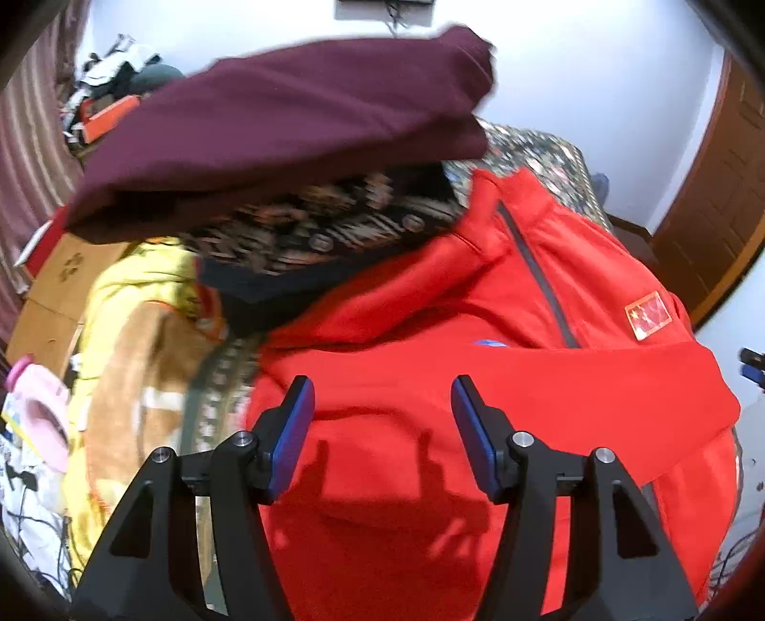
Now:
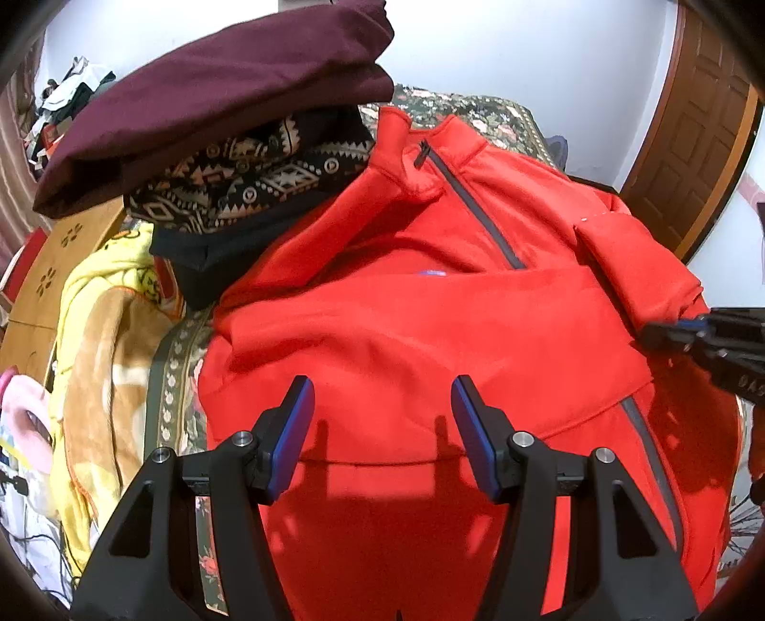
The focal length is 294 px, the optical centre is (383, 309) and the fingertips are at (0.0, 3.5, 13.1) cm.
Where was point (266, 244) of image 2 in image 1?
[327, 288]
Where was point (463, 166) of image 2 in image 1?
[531, 228]
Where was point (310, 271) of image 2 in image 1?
[373, 328]
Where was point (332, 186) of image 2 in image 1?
[409, 243]
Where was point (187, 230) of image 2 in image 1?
[243, 267]
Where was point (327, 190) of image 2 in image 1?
[403, 246]
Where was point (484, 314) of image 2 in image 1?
[538, 393]
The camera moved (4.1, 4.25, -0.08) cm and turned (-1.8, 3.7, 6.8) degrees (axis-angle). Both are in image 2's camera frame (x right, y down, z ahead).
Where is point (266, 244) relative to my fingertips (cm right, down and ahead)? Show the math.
Match in image 1: (327, 288)
Lens distortion: too large to triangulate
Depth ≈ 26.4 cm
Right of the camera ≈ -11.3 cm
Down from the camera ≈ -6.4 cm
Offset = (right, down, depth) - fingertips = (-11.3, -6.4, 26.4) - (0.0, 3.5, 13.1) = (-11.3, -9.9, 13.3) cm
Between the fingers? no
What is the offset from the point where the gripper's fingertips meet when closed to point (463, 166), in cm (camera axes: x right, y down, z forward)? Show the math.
Match in image 1: (531, 228)
Lens distortion: too large to triangulate
Depth ≈ 28.4 cm
Right of the camera ≈ 8.7 cm
Down from the camera ≈ -15.5 cm
Offset = (right, down, depth) - fingertips = (8.7, -15.5, 28.4) - (0.0, 3.5, 13.1) = (8.7, -19.0, 15.3) cm
Between the fingers? no
